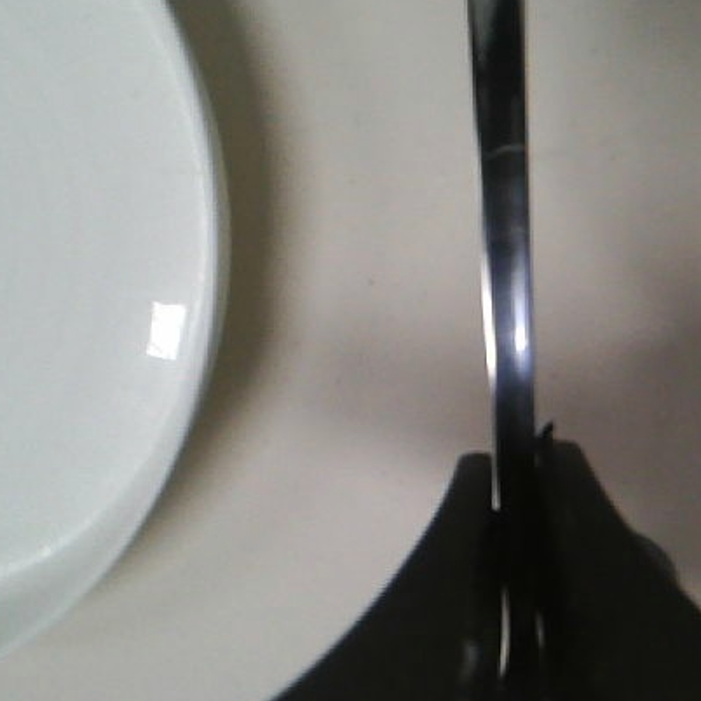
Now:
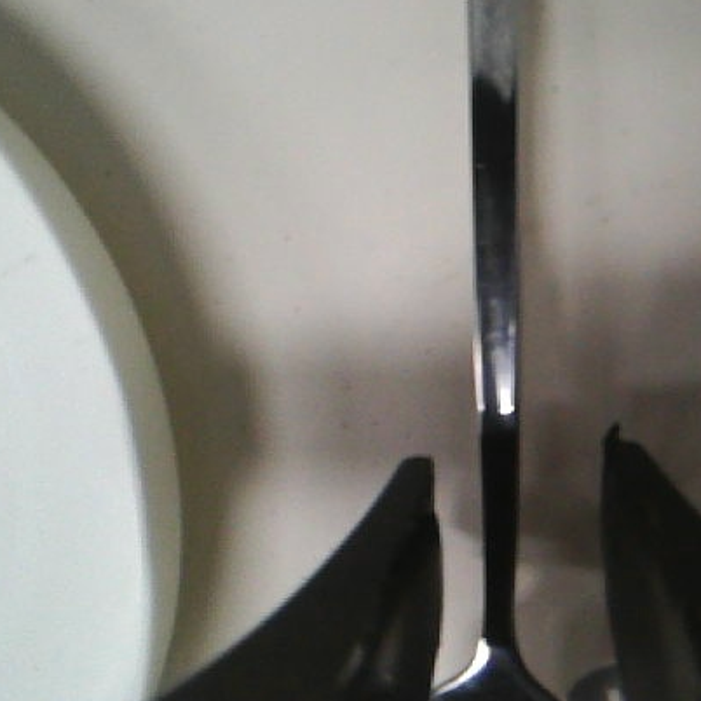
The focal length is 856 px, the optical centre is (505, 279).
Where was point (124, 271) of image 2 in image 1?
[211, 122]
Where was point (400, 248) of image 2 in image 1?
[440, 149]
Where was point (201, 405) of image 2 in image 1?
[249, 243]
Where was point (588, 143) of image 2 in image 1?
[602, 98]
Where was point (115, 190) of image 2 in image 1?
[219, 57]
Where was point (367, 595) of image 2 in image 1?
on the gripper
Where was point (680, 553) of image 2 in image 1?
on the gripper
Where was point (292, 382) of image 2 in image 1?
[329, 238]
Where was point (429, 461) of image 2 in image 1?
on the gripper
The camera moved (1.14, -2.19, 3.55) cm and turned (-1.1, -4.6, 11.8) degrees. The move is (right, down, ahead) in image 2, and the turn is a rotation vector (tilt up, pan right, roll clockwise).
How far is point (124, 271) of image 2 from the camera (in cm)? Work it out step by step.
In image 1: (211, 122)
Lens distortion: small
Without the rotation = (211, 122) rotated by (1.1, 4.6, -11.8) degrees = (258, 164)
Parallax in x = 258 - 124 = 134 px
Pixels from centre = 258 - 505 = -247 px
Depth = (focal length · move right - pixels from centre · move ahead) / parallax = (856 · 1.14 - (-247) · 3.55) / 134 = (975.84 - (-876.85)) / 134 = 1852.69 / 134 = 13.8 cm
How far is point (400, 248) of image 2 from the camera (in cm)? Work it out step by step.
In image 1: (440, 149)
Lens distortion: small
Without the rotation = (440, 149) rotated by (1.1, 4.6, -11.8) degrees = (481, 142)
Parallax in y = 142 - 248 = -106 px
Pixels from centre = 142 - 279 = -137 px
Depth = (focal length · move down - pixels from centre · move ahead) / parallax = (856 · (-2.19) - (-137) · 3.55) / (-106) = (-1874.64 - (-486.35)) / (-106) = -1388.29 / (-106) = 13.1 cm
